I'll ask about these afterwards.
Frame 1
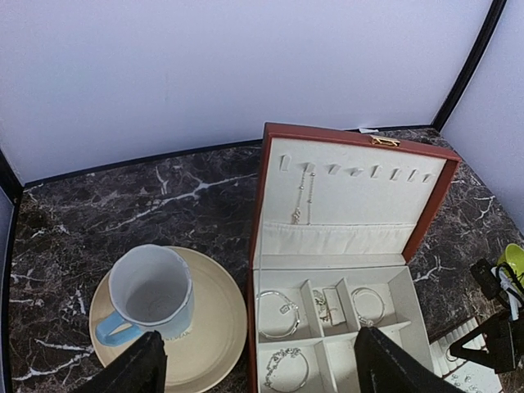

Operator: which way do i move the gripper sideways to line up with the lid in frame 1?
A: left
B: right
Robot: B
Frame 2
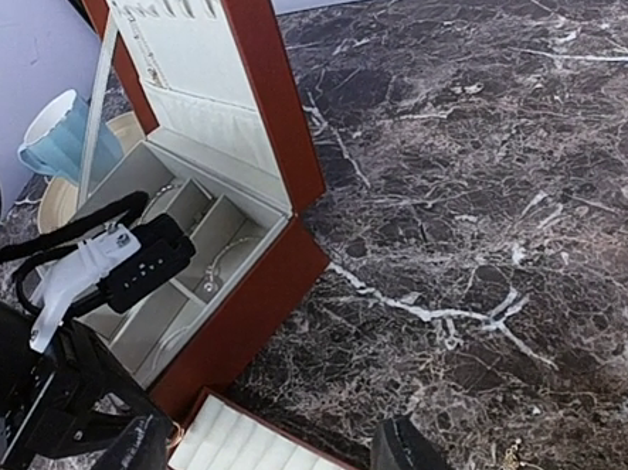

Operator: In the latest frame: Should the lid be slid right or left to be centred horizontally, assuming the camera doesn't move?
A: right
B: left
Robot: A
